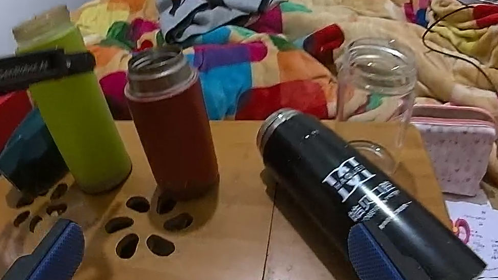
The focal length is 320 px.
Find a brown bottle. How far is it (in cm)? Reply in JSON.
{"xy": [165, 99], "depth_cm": 21.9}
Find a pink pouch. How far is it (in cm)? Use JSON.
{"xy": [460, 136], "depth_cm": 35.9}
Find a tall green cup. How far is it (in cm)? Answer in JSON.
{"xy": [74, 111], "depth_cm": 25.5}
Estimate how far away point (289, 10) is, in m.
0.74
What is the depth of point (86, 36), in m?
0.80
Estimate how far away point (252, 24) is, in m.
0.75
